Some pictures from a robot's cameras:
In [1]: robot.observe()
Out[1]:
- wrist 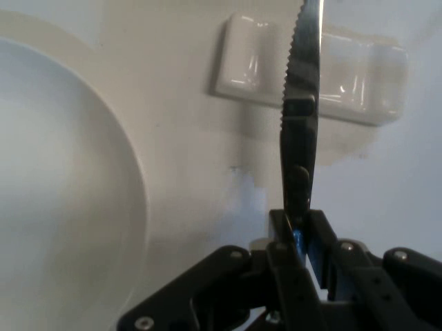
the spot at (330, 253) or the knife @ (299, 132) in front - the spot at (330, 253)
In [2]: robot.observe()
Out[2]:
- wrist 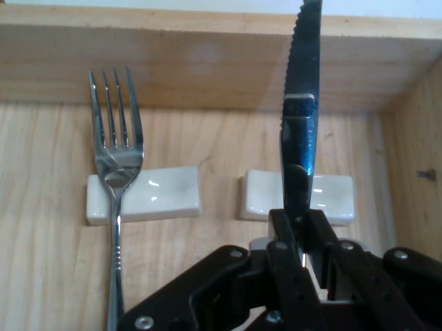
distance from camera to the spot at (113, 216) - 26.7cm
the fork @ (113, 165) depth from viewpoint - 27.3cm
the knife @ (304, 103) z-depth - 16.2cm
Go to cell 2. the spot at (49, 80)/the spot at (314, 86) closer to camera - the spot at (314, 86)
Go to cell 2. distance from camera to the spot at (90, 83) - 27.4cm
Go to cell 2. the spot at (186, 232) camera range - 27.9cm
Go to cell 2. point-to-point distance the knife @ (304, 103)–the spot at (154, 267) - 15.9cm
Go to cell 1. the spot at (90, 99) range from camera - 22.2cm
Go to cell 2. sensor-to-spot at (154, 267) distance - 27.0cm
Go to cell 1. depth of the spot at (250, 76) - 23.5cm
